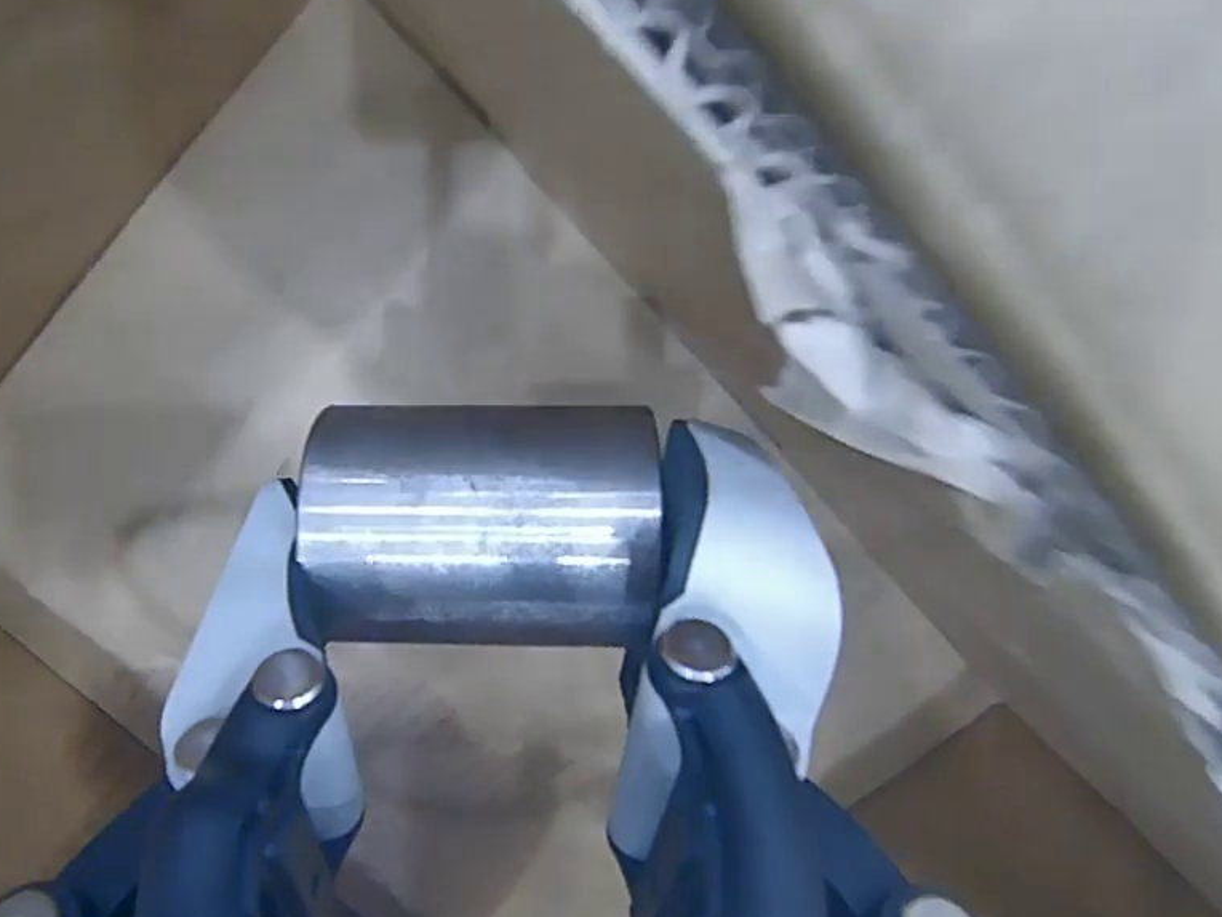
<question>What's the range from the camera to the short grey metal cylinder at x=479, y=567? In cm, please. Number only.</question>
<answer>10.9</answer>
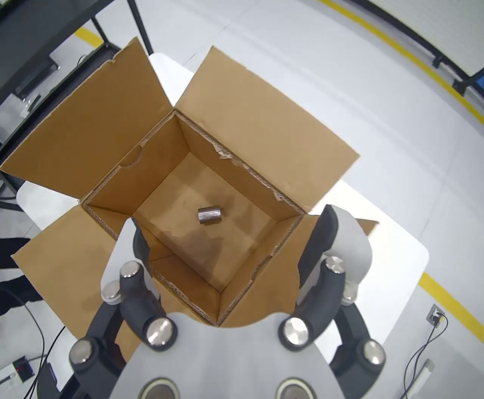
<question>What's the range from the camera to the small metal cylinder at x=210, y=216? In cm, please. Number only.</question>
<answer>41.9</answer>
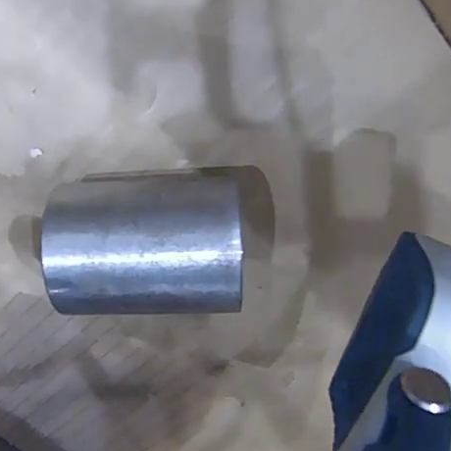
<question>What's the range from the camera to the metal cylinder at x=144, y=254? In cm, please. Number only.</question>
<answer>12.8</answer>
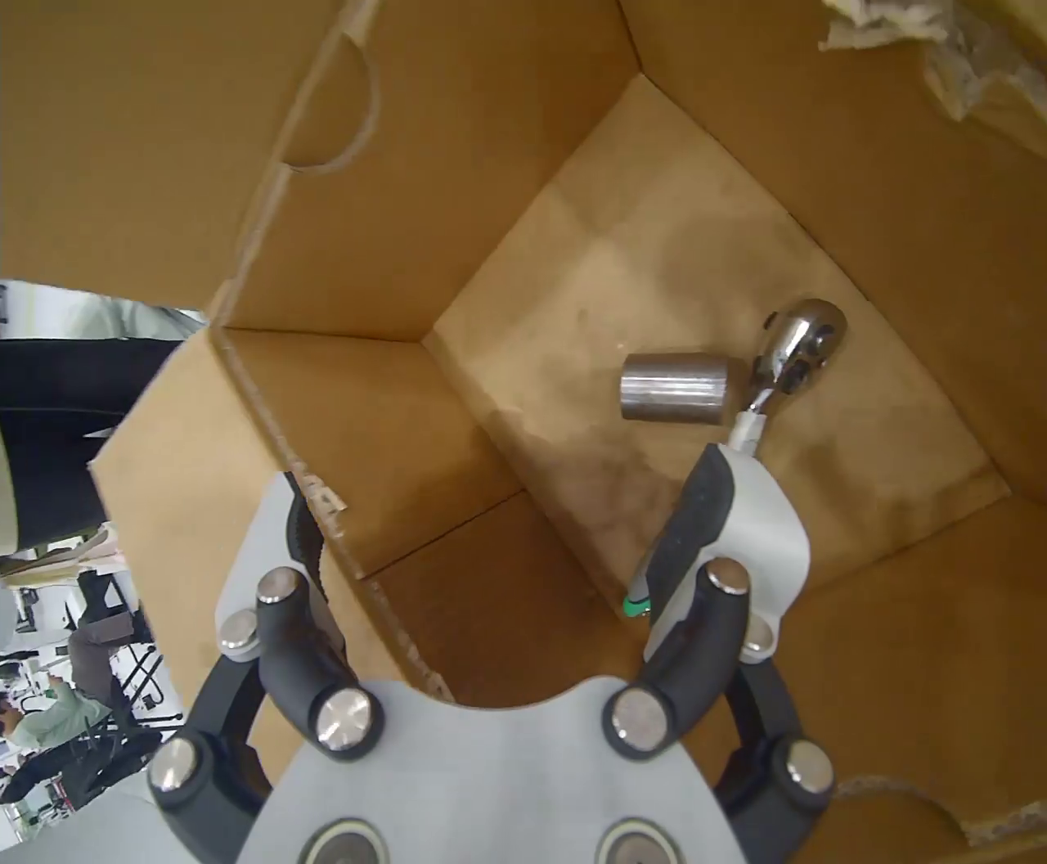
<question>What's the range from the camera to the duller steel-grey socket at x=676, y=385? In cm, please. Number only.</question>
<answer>20.9</answer>
